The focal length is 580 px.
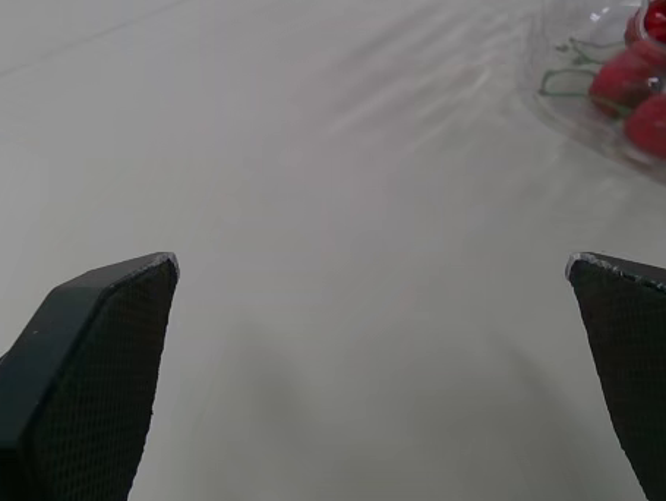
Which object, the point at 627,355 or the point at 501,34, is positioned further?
the point at 501,34

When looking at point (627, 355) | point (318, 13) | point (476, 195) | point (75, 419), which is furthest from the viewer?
point (318, 13)

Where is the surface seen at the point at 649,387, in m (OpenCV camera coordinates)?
(0.043, 0.019, 0.080)

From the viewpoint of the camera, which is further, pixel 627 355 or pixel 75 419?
pixel 627 355

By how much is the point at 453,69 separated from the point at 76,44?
0.623ft

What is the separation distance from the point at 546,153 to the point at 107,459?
0.24m

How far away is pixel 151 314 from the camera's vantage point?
3.45 inches

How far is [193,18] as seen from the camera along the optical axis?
0.30 metres

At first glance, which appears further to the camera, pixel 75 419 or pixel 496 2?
pixel 496 2

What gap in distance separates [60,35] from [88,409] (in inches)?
10.68

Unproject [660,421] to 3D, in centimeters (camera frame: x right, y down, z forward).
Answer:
(4.3, 2.3, 7.7)

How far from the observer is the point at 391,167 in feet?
0.80

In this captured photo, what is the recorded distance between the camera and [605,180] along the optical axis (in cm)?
25.4

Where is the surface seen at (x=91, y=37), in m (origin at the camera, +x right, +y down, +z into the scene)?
(-0.122, -0.107, 0.282)

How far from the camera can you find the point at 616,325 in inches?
3.48

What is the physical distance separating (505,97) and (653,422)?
0.762 ft

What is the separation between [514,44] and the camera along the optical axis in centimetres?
31.2

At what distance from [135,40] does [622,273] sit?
0.874 feet

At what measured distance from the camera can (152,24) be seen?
0.29 m

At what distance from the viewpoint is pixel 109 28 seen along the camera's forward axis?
0.944 ft

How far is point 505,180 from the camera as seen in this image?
0.810 ft

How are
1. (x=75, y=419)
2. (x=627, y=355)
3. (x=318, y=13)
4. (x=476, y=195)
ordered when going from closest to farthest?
(x=75, y=419)
(x=627, y=355)
(x=476, y=195)
(x=318, y=13)
